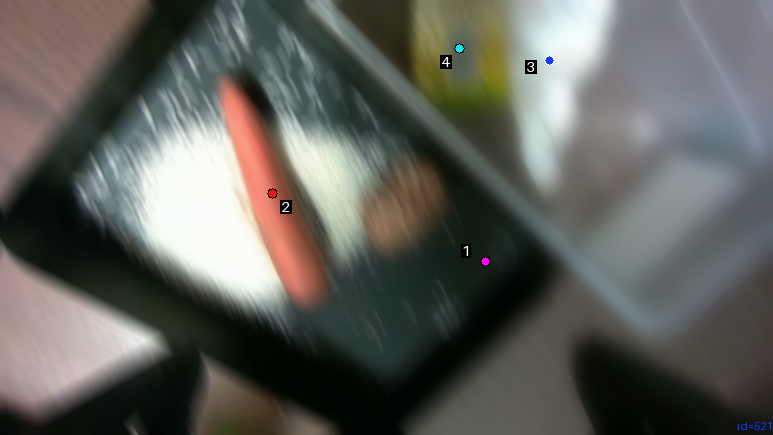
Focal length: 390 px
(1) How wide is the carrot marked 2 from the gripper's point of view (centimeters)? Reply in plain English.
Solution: Width-wise, the carrot marked 2 comes in at 2.4 cm.
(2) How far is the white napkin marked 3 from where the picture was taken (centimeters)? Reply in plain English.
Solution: The camera is separated from the white napkin marked 3 by 22.5 cm.
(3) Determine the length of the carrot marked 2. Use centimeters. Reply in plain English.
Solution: The longest side of the carrot marked 2 is approximately 13.2 cm.
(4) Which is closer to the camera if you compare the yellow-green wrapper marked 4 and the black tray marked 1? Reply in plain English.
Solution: In this photo, of the yellow-green wrapper marked 4 and the black tray marked 1, the one closer to the camera is the yellow-green wrapper.
